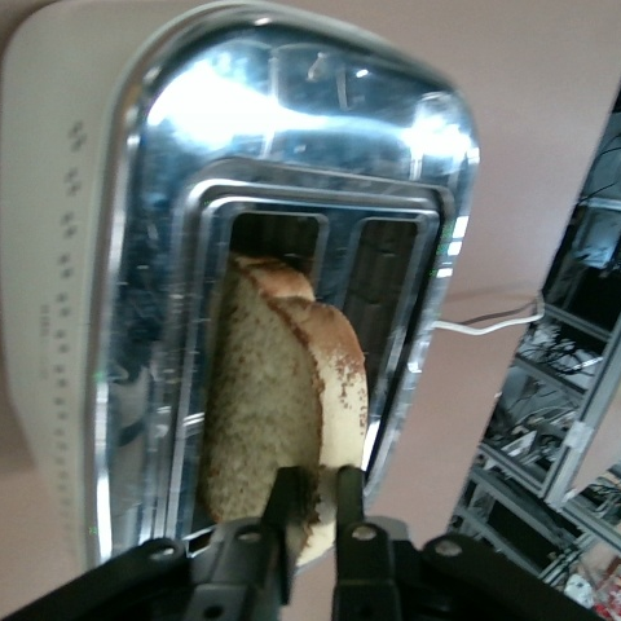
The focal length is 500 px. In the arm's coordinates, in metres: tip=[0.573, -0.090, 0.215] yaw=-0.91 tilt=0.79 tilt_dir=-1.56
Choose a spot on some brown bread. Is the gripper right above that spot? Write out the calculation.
Brown bread: pixel (265, 403)
Spot straight below the gripper: (109, 266)
Offset right in the picture ≈ -0.003 m
Offset up in the picture ≈ 0.026 m, after correcting for the viewing angle (in raw pixels, the point is below the landing spot)
Picture right, in the arm's axes = (cos(yaw), sin(yaw)) = (cos(-0.91), sin(-0.91)) = (0.614, -0.790)
Picture up, in the arm's axes = (-sin(yaw), cos(yaw)) = (0.790, 0.614)
Move = offset right * picture right + offset up * picture up = -0.003 * (0.614, -0.790) + 0.026 * (0.790, 0.614) = (0.019, 0.018) m
Target = tip + move = (0.573, -0.090) + (0.019, 0.018) = (0.592, -0.072) m
Length of the move = sqrt(0.019^2 + 0.018^2) = 0.026 m
Lined up (within 0.02 m)? 0.026 >= 0.02, so no
